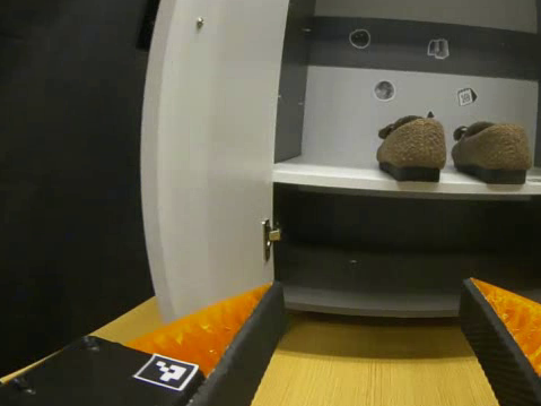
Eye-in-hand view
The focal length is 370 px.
1. Check whether the surface at column 325, row 222 lies at a greater depth than the surface at column 263, row 170. Yes or no?
yes
2. How far does the surface at column 310, row 336 lie from the point of view of this shot?
The surface at column 310, row 336 sits about 57.3 centimetres away.
3. Let me know the depth of the surface at column 432, row 103.
Maybe 63.4 centimetres.
4. Taking depth into account, what's the distance between the surface at column 174, row 247 and the surface at column 310, row 336?
Around 40.8 centimetres, point to point.
